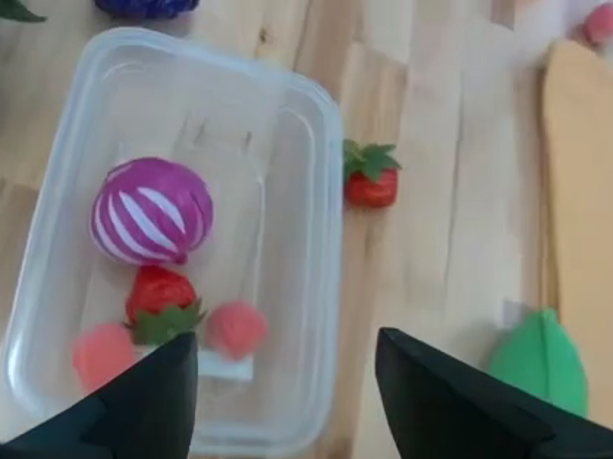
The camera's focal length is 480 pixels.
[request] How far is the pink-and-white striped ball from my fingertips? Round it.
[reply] 10 cm
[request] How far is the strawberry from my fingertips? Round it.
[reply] 10 cm
